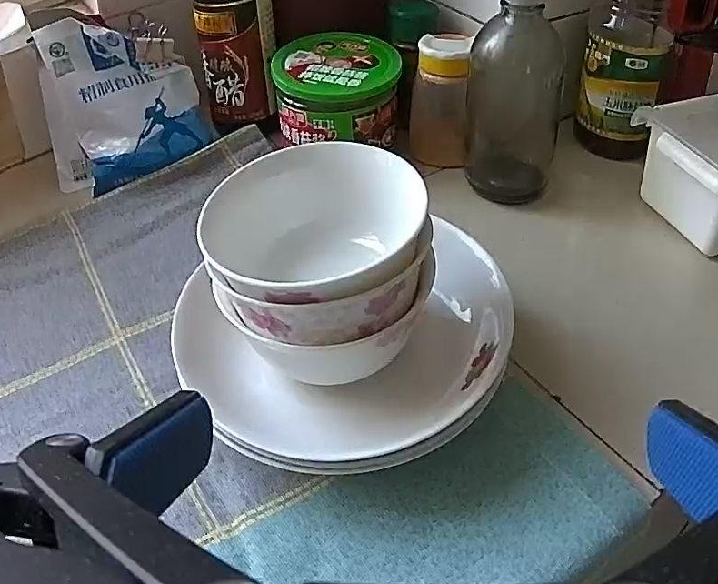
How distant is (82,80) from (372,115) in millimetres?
247

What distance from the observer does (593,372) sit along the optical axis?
0.384 metres

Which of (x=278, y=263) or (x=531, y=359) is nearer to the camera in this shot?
(x=278, y=263)

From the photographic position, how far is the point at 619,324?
0.411 m

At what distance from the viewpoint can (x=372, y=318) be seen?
310mm

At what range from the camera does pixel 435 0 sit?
0.545m

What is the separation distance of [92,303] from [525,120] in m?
0.330

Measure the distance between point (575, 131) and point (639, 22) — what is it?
0.389 feet

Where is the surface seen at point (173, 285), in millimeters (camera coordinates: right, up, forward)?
(-127, 4, 451)

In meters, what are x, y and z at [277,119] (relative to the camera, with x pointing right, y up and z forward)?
(-0.075, 0.154, 0.595)

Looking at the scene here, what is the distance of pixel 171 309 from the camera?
43.4 centimetres

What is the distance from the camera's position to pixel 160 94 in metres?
0.536

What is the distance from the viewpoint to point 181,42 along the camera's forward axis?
2.007 ft

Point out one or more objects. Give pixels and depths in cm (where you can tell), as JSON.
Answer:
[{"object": "stacked plates", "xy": [363, 413], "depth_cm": 34.9}, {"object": "bottles", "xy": [513, 95], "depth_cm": 45.1}, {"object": "nested bowls", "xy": [320, 273]}]

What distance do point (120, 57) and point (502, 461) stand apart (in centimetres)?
44.1

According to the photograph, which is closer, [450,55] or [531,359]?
[531,359]

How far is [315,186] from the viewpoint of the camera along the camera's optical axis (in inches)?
14.06

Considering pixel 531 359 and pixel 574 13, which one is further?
pixel 574 13
